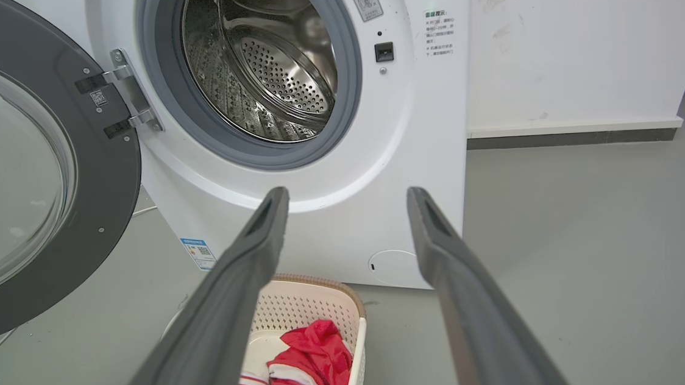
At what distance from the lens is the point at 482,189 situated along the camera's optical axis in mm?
859

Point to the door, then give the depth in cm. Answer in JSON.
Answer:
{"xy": [110, 170], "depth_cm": 45.9}

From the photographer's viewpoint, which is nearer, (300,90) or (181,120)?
(181,120)

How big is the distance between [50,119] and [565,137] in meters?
1.217

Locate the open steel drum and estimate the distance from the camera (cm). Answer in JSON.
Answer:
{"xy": [266, 61], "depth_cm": 77.1}

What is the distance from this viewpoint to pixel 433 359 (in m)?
0.530

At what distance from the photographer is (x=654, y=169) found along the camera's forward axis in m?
0.782

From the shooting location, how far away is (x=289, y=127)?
770mm

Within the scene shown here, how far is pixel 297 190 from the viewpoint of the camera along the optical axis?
53.2cm

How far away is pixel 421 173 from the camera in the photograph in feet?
1.443

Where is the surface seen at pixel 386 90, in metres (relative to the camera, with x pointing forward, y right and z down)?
(0.395, 0.058, -0.137)

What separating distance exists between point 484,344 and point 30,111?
1.795 ft

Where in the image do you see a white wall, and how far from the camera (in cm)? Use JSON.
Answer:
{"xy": [575, 42], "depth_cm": 77.1}

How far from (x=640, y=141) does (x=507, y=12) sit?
1.927 ft

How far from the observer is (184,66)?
49.6 cm

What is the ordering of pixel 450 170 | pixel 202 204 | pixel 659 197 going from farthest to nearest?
pixel 659 197
pixel 202 204
pixel 450 170

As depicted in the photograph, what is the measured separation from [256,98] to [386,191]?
469 millimetres

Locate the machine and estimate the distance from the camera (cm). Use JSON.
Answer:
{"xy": [424, 145], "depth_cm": 41.1}

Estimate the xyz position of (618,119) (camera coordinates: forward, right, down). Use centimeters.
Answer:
(85.6, 82.0, -21.8)

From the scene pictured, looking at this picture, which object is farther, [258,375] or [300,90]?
[300,90]

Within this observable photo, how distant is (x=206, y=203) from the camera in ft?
1.930
